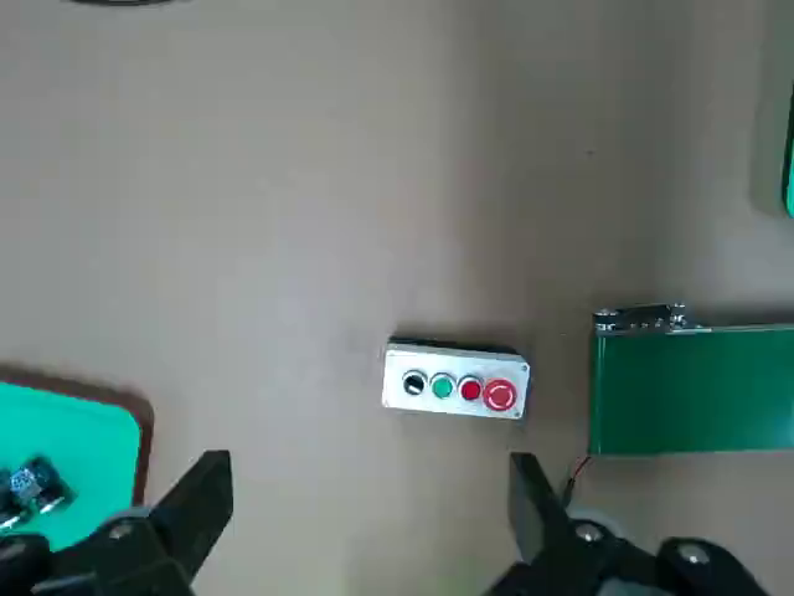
left or right from the fingertips to the red button @ (x=500, y=391) ... right
distance from fingertips to the green button @ (x=442, y=385) (metres) ... 0.41
gripper approach offset of the red button @ (x=500, y=391) (metres) ... 0.39
